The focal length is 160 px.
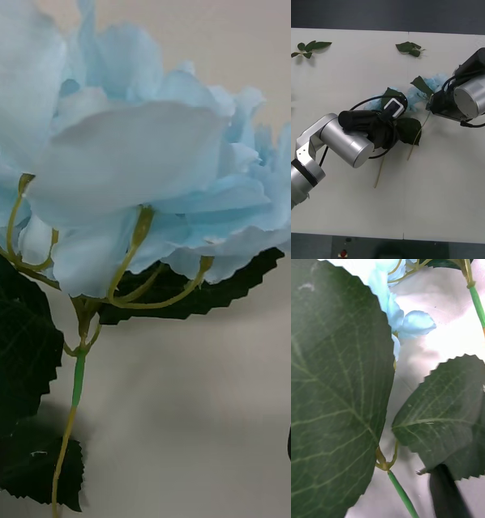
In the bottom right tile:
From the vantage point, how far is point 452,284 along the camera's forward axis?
0.15 m

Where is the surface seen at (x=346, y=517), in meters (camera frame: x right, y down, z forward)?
(-0.028, 0.085, 0.106)

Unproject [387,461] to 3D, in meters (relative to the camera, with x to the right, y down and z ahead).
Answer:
(0.000, 0.051, 0.114)

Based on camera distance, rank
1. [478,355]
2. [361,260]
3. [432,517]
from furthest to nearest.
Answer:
[361,260] → [478,355] → [432,517]

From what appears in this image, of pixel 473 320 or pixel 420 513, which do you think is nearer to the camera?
pixel 420 513

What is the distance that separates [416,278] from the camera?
156 millimetres

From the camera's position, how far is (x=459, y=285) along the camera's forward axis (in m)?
0.15

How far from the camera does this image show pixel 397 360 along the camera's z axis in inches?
5.23

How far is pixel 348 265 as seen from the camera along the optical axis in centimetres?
15.7

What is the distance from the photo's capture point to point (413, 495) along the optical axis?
110mm

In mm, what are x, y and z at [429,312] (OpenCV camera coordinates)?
(38, -69, 147)

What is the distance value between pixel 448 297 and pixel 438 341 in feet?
0.16

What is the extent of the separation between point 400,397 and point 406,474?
0.178 ft

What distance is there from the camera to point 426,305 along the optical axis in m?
0.15

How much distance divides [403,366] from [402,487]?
3.48 inches

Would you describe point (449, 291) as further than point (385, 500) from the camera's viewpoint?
Yes

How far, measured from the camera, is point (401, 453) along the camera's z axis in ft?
0.38

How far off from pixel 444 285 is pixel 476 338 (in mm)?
61

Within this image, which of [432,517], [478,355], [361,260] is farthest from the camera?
[361,260]

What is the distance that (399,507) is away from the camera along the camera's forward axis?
108 mm

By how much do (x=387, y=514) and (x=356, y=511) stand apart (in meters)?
0.02

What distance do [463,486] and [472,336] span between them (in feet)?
0.39

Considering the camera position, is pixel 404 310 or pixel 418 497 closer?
pixel 418 497
